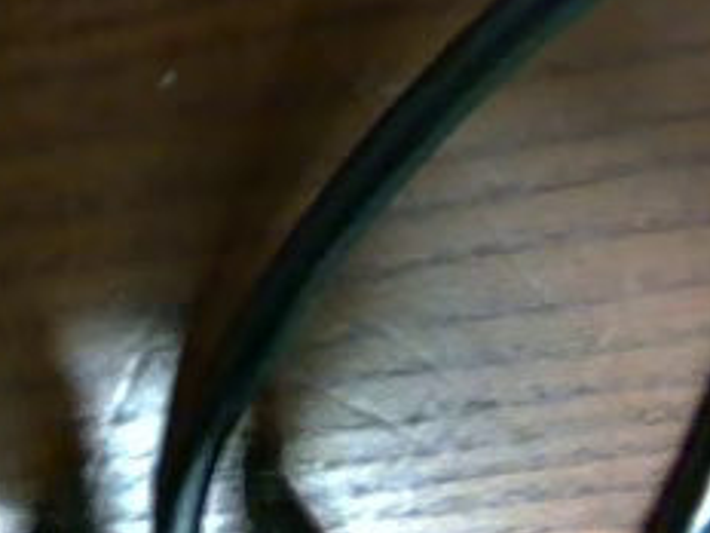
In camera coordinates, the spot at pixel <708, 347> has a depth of 4 inches.
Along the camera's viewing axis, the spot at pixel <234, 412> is 3 inches out.
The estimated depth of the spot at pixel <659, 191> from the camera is 3 inches.
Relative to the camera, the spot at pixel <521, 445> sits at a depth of 4 inches.
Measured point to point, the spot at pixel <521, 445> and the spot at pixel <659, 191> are 1 inch apart.
